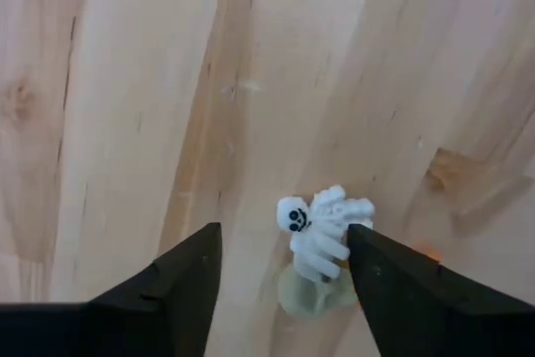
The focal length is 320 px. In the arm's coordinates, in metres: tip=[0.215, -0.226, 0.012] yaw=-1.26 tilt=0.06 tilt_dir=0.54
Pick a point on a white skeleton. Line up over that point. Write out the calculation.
White skeleton: pixel (318, 233)
Spot straight below the gripper: (284, 225)
Error right in the image ≈ 0.013 m
Error up in the image ≈ -0.003 m
Image right, in the arm's axes = (cos(yaw), sin(yaw)) = (cos(-1.26), sin(-1.26)) = (0.306, -0.952)
Image up, in the arm's axes = (-sin(yaw), cos(yaw)) = (0.952, 0.306)
Move = error right × image right + error up × image up = 0.013 × (0.306, -0.952) + (-0.003) × (0.952, 0.306) = (0.001, -0.013) m
Target = tip + move = (0.215, -0.226) + (0.001, -0.013) = (0.216, -0.239) m
Distance to move = √(0.001² + (-0.013)²) = 0.013 m
Lined up to begin with (within 0.02 m)? 0.013 < 0.02, so yes
